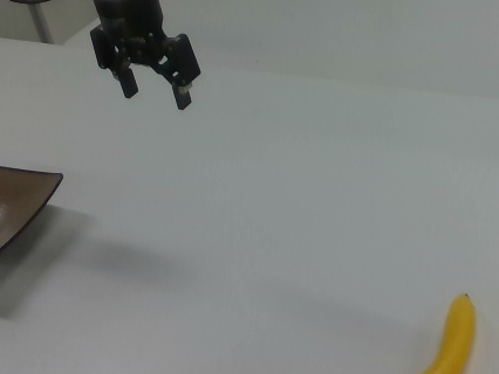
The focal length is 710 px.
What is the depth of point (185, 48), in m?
0.873
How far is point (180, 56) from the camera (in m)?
0.866
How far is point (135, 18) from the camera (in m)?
0.844
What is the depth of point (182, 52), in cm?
86.9
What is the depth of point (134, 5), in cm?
83.6
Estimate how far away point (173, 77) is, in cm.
89.0
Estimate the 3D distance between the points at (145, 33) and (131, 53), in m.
0.055
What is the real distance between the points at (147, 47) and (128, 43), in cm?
3.0
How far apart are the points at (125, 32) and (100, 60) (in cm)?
11.1
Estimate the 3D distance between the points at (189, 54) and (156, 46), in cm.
4.1
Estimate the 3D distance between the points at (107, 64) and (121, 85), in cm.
3.4
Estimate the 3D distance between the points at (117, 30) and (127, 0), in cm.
3.9
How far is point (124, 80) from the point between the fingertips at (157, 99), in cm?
5.2
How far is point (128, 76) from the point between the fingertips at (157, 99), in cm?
5.2
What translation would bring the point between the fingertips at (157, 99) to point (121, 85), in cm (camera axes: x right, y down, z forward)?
-5.0, -1.9, 0.4
